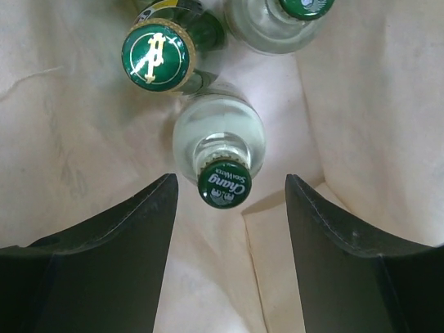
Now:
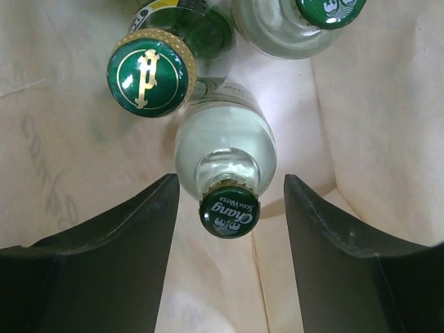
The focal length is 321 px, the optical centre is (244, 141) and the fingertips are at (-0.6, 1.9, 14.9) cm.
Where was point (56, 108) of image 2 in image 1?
[68, 94]
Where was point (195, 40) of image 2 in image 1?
[194, 34]
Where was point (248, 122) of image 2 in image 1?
[240, 111]
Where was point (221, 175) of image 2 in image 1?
[217, 152]
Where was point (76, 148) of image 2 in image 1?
[84, 132]
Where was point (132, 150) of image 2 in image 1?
[133, 140]
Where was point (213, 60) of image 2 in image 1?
[209, 52]
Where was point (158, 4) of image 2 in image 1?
[159, 5]
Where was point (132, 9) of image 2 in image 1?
[132, 15]
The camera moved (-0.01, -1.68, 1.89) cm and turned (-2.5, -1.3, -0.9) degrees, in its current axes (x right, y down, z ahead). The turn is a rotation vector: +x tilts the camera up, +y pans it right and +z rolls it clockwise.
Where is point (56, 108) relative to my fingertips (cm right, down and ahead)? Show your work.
In image 1: (68, 94)
Lens distortion: small
Corrected for the turn = (68, 94) rotated by (2.5, 1.3, 0.9) degrees = (77, 78)
Shift in y = 78 − 108 = -30 px
Pixels from centre = 78 − 141 = -63 px
Depth = (focal length × move down − pixels from centre × move ahead) ÷ shift = (321 × (-1.68) − (-63) × 1.89) ÷ (-30) = (-539.28 − (-119.07)) ÷ (-30) = -420.21 ÷ (-30) = 14.0 cm
Right of the camera = (x − centre x) × depth ÷ focal length = (56 − 244) × 14.0 ÷ 321 = -8.2 cm
Down from the camera = (y − centre y) × depth ÷ focal length = (108 − 141) × 14.0 ÷ 321 = -1.4 cm
Offset = (right, down, depth) − fingertips = (-8.2, -1.4, 14.0) − (-0.6, 1.9, 14.9) = (-7.6, -3.3, -0.9) cm
Would closing now pinch that exact spot? no
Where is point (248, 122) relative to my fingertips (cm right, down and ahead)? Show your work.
In image 1: (240, 111)
Lens distortion: small
Corrected for the turn = (240, 111) rotated by (2.5, 1.3, 0.9) degrees = (248, 97)
Shift in y = 97 − 122 = -25 px
Pixels from centre = 97 − 141 = -44 px
Depth = (focal length × move down − pixels from centre × move ahead) ÷ shift = (321 × (-1.68) − (-44) × 1.89) ÷ (-25) = (-539.28 − (-83.16)) ÷ (-25) = -456.12 ÷ (-25) = 18.2 cm
Right of the camera = (x − centre x) × depth ÷ focal length = (248 − 244) × 18.2 ÷ 321 = 0.2 cm
Down from the camera = (y − centre y) × depth ÷ focal length = (122 − 141) × 18.2 ÷ 321 = -1.1 cm
Offset = (right, down, depth) − fingertips = (0.2, -1.1, 18.2) − (-0.6, 1.9, 14.9) = (0.8, -3.0, 3.3) cm
Would closing now pinch that exact spot? no
